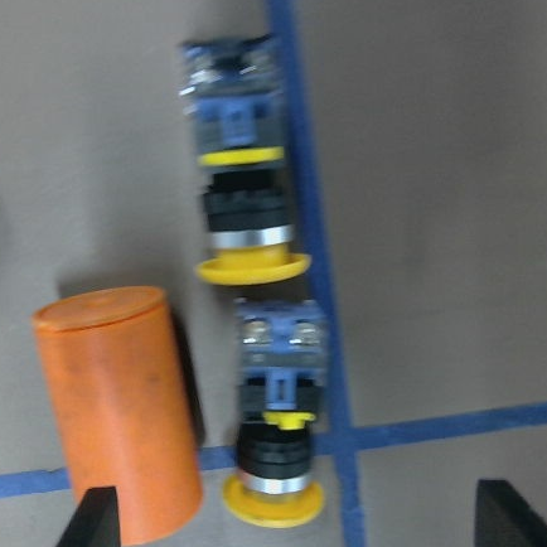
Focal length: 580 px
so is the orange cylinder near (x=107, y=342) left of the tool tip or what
Yes.

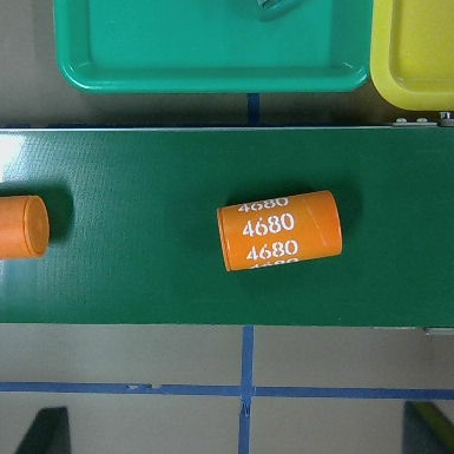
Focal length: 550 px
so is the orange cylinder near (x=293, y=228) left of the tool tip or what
No.

